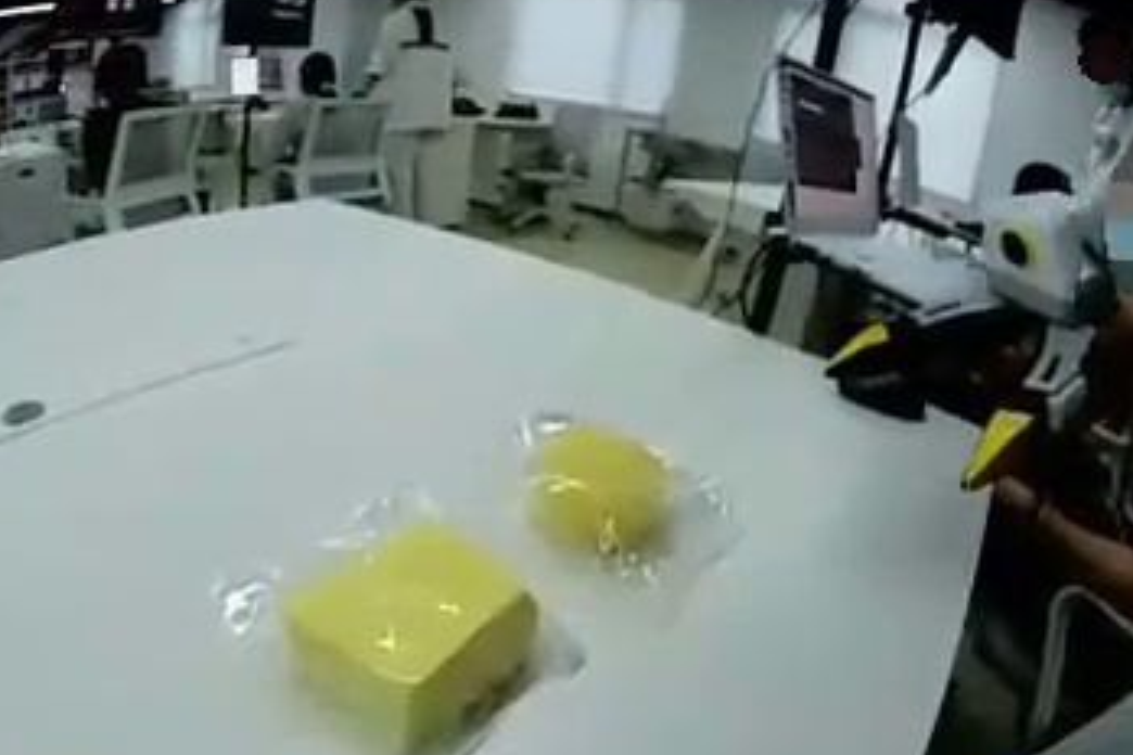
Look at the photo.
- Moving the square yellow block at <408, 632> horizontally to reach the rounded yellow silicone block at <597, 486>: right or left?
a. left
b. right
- b
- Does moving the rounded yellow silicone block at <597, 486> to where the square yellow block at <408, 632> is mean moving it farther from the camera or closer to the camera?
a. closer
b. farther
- a
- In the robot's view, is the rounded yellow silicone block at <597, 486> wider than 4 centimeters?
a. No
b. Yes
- b
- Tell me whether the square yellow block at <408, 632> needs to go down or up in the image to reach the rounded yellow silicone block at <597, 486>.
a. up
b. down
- a
